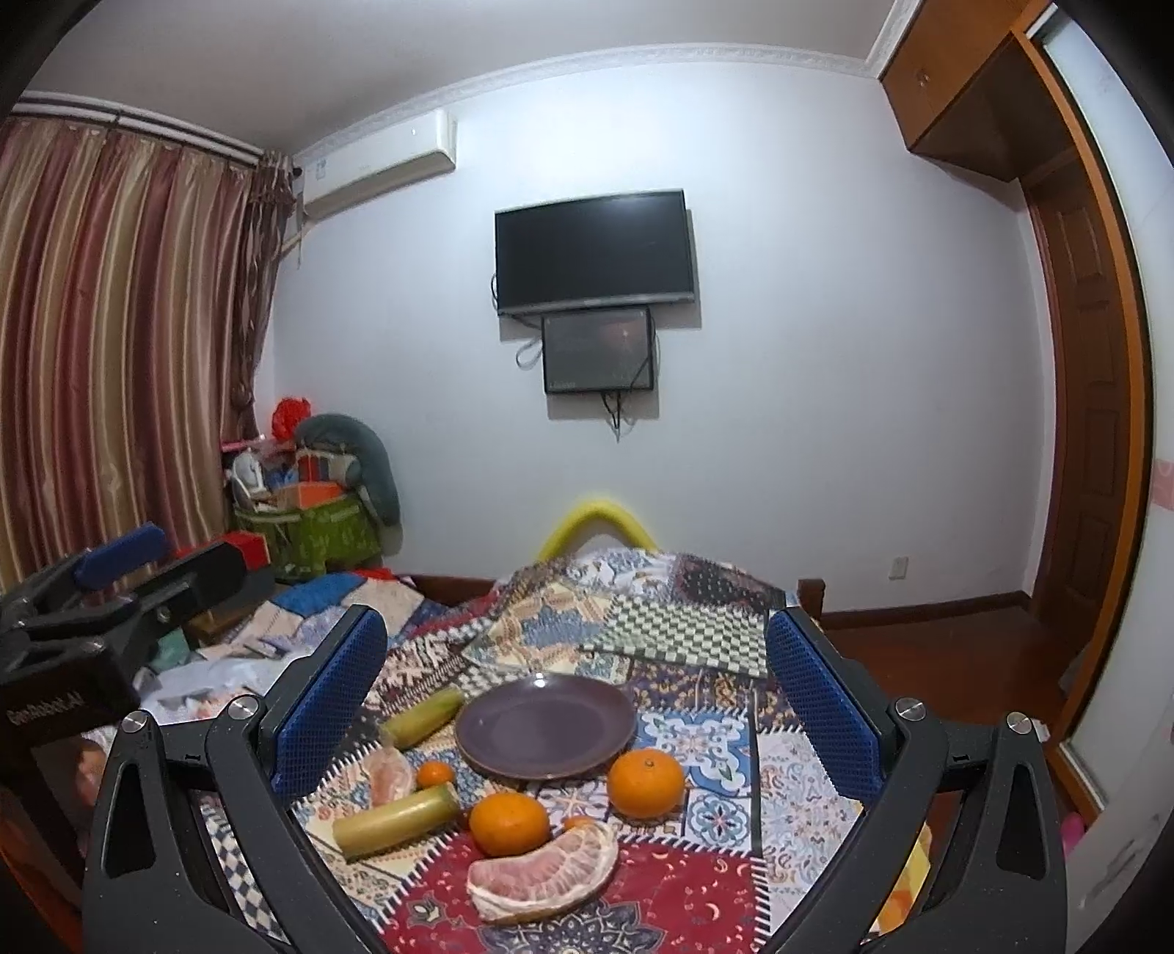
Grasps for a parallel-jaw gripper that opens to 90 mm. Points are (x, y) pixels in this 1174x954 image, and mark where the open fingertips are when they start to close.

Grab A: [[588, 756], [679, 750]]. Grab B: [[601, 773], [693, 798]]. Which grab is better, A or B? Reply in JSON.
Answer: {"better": "B", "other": "misses"}

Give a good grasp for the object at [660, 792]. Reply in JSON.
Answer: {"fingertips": [[594, 784], [694, 794]]}

